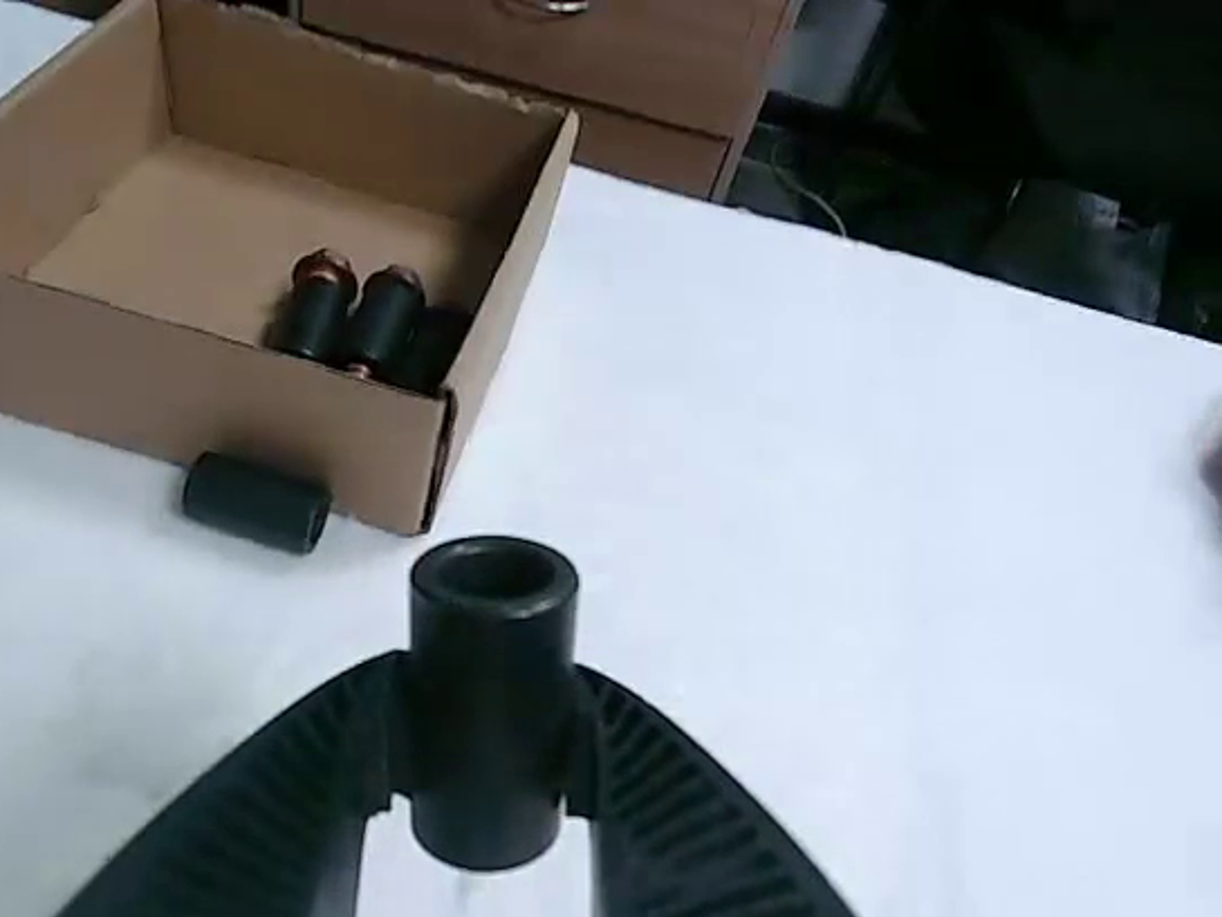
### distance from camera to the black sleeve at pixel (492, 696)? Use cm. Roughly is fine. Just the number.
12

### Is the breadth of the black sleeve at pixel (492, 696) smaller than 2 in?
yes

